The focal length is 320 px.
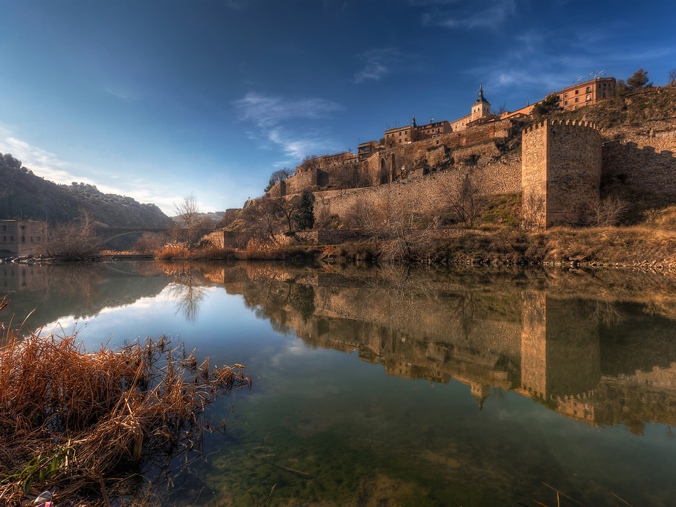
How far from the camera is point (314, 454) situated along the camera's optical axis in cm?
251

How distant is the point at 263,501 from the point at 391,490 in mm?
831

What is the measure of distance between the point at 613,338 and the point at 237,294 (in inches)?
362

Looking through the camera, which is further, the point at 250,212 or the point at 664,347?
the point at 250,212

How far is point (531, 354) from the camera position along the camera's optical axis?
15.0ft

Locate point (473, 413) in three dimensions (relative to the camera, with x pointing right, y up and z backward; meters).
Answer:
(1.30, -1.53, -3.02)

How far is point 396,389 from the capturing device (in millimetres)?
3634

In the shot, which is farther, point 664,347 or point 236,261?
point 236,261

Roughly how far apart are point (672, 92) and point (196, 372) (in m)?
50.5

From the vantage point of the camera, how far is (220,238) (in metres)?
29.7

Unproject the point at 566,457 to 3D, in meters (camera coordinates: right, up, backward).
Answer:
(1.74, -1.55, -2.37)

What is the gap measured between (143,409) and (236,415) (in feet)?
2.65

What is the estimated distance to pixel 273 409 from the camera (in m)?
3.23

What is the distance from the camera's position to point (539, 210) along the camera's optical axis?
20766 mm

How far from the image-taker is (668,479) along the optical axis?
2.09 m

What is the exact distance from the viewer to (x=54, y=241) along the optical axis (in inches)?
1156

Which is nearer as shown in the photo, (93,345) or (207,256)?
(93,345)

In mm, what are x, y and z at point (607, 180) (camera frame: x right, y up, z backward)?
(19538, 5312, -22523)

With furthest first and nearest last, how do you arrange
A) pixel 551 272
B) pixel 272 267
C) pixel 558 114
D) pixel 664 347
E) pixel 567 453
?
pixel 558 114 → pixel 272 267 → pixel 551 272 → pixel 664 347 → pixel 567 453

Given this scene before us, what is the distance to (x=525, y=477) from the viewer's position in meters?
2.17

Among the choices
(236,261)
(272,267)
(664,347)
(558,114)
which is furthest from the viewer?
(558,114)

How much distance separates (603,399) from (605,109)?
4798 centimetres

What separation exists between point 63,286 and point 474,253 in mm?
20054
